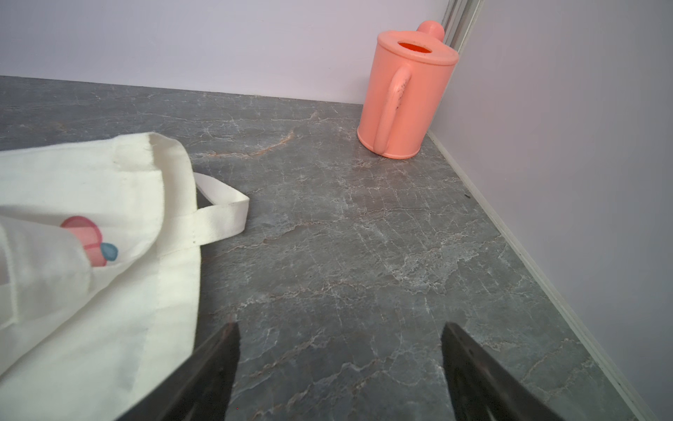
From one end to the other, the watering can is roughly 202mm.
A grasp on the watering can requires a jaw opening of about 89mm.
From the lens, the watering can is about 271mm away.
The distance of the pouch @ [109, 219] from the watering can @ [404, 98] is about 283mm.
